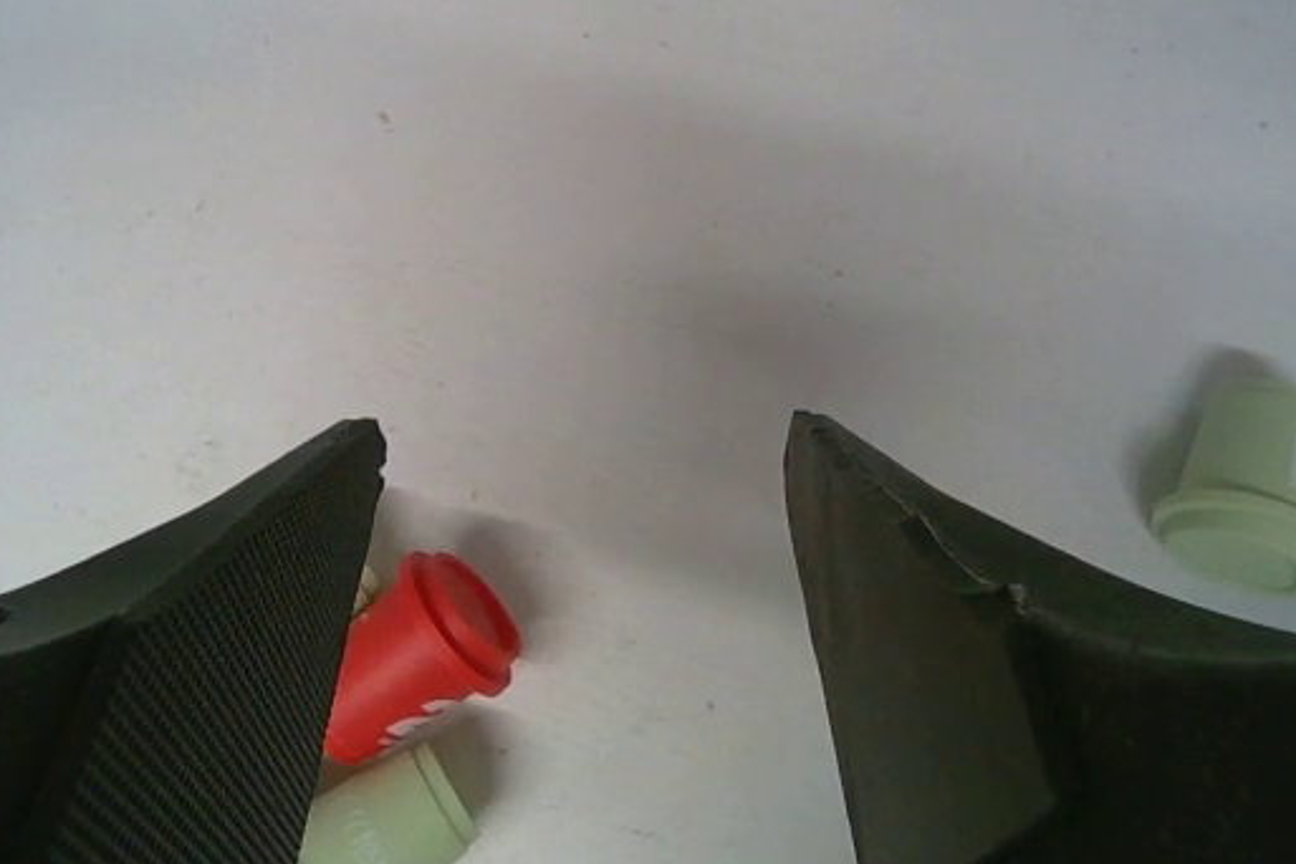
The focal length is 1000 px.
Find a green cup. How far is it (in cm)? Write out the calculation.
Location: (1241, 521)
Edges: (1246, 382), (1246, 584)
Span in pixels = 584 - 382 = 202 px
True span ~ 4.7 cm
Depth = focal length * true span / span in pixels = 1000 * 4.7 / 202 = 23.3 cm
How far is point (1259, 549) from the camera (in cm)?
21.2
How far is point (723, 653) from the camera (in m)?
0.234
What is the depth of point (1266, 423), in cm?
22.4
